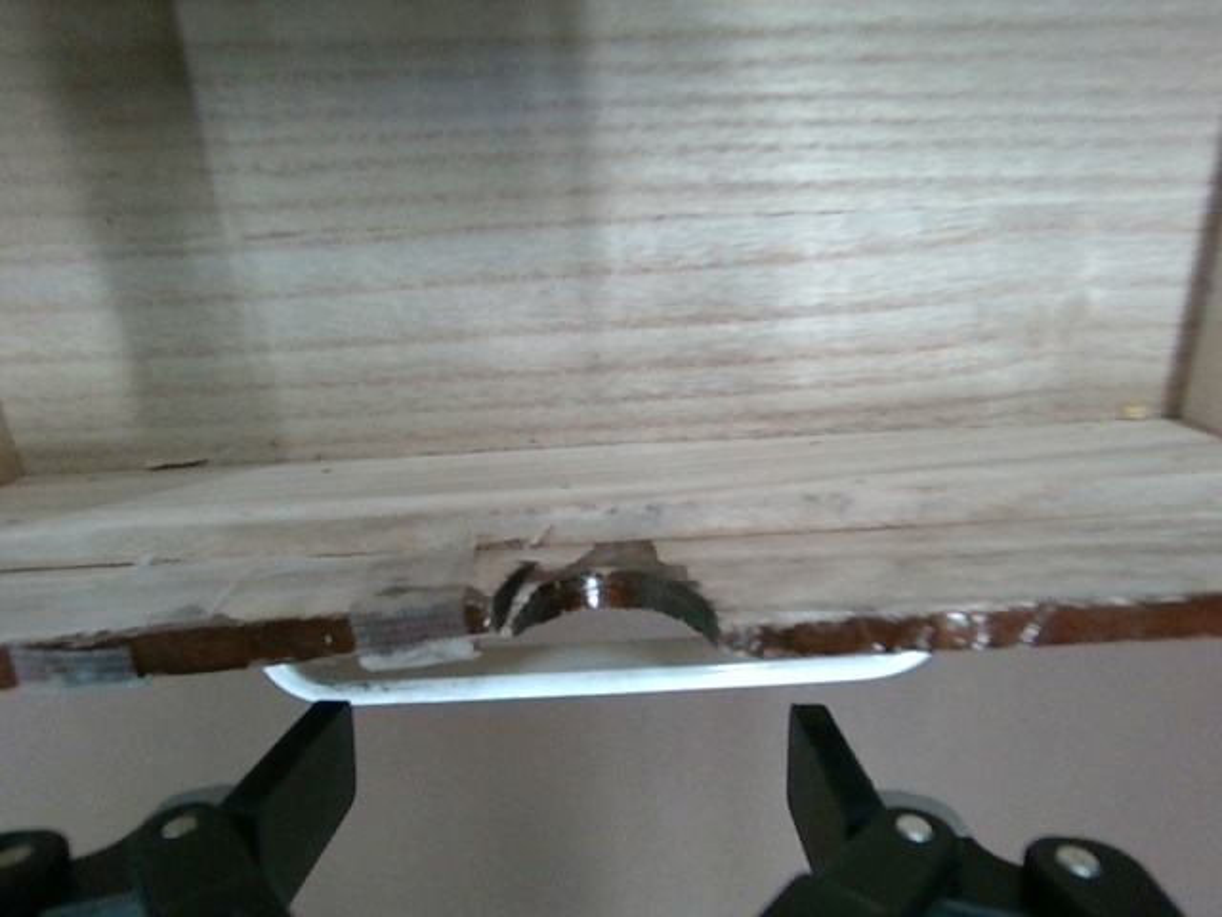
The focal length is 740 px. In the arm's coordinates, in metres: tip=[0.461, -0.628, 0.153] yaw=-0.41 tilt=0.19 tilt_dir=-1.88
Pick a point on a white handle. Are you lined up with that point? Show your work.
White handle: pixel (594, 673)
Going straight down, the gripper lands at: (576, 651)
Offset right in the image ~ 0.006 m
Offset up in the image ~ 0.024 m (as if seen from straight overhead; perspective puts the point's pixel below the landing spot)
Image right, in the arm's axes = (cos(yaw), sin(yaw)) = (cos(-0.41), sin(-0.41)) = (0.917, -0.399)
Image up, in the arm's axes = (-sin(yaw), cos(yaw)) = (0.399, 0.917)
Move = offset right * image right + offset up * image up = 0.006 * (0.917, -0.399) + 0.024 * (0.399, 0.917) = (0.015, 0.020) m
Goal = tip + move = (0.461, -0.628) + (0.015, 0.020) = (0.476, -0.608) m
Distance to move = sqrt(0.015**2 + 0.020**2) = 0.025 m
Lined up (within 0.02 m)? 0.025 >= 0.02, so no
